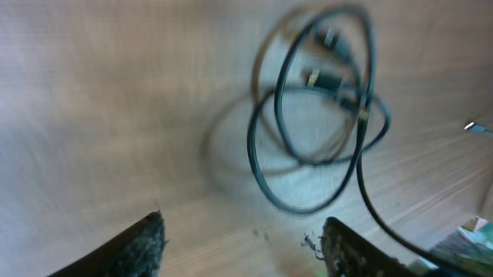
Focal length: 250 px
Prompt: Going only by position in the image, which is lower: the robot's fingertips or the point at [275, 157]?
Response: In the image, the robot's fingertips appear lower than the point at [275, 157].

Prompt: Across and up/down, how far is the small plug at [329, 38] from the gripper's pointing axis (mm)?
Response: You'd move 71 mm right and 56 mm up.

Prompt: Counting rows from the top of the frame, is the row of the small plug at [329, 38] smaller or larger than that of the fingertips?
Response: The row number is smaller for the small plug at [329, 38].

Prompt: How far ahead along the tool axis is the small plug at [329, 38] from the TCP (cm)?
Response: Around 15.8 cm forward.

